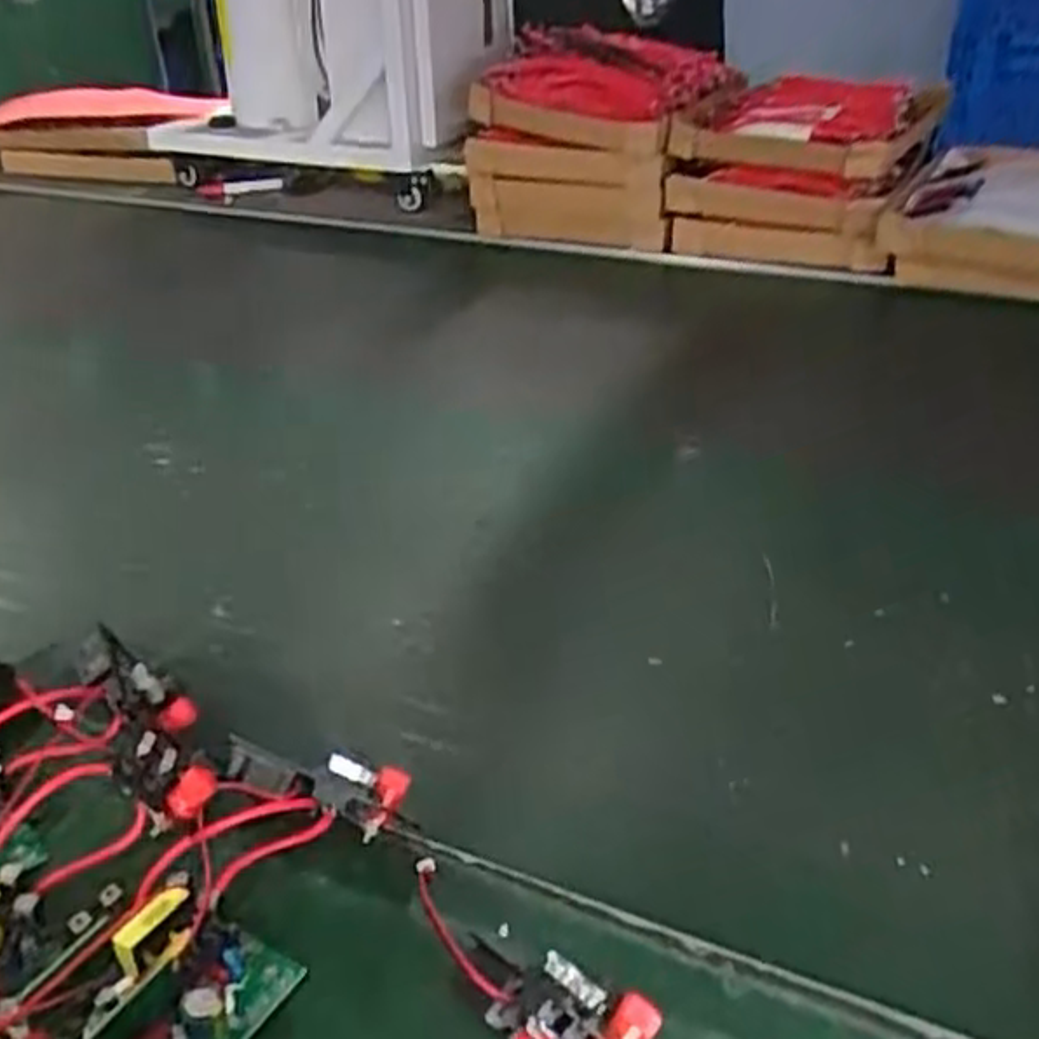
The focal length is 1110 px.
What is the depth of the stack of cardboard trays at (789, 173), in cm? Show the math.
Edge pixels: (667, 153), (925, 153)
True size ≈ 26.7 cm
Size in pixels = 925 − 667 = 258 px
Distance from the camera = focal length × true size / size in pixels = 1110 × 26.7 / 258 = 114.9 cm
